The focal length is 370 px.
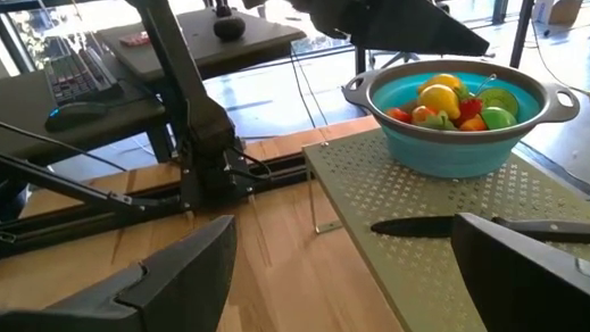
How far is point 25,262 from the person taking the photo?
1.946 ft

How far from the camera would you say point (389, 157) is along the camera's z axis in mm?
448

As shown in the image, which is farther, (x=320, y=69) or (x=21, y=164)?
(x=320, y=69)

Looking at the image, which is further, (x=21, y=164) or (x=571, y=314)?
(x=21, y=164)

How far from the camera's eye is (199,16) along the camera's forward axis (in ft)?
3.994

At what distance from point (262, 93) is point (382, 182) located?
2.819m

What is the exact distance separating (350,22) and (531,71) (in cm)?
336.0

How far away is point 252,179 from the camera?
67.0cm

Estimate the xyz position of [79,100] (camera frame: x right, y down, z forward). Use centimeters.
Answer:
(-51.6, -15.7, 90.6)

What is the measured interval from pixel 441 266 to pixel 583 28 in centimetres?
471.6

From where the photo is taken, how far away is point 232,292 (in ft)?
1.628

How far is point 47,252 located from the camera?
60.4 centimetres

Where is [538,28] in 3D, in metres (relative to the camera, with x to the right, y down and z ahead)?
(2.553, -1.438, 3.672)

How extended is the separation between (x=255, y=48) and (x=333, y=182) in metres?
0.644

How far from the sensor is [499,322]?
82mm

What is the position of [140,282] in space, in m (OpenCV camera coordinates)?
(-0.027, 0.020, 0.066)

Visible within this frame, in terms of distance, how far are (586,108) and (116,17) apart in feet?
12.213

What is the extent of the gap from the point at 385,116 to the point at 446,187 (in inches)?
4.01

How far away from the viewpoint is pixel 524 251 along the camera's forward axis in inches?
2.95

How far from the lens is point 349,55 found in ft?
11.778

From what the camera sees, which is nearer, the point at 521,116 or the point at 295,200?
the point at 521,116

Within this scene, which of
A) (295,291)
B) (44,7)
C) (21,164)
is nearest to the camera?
(295,291)

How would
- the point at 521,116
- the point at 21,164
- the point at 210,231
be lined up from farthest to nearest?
the point at 21,164
the point at 521,116
the point at 210,231
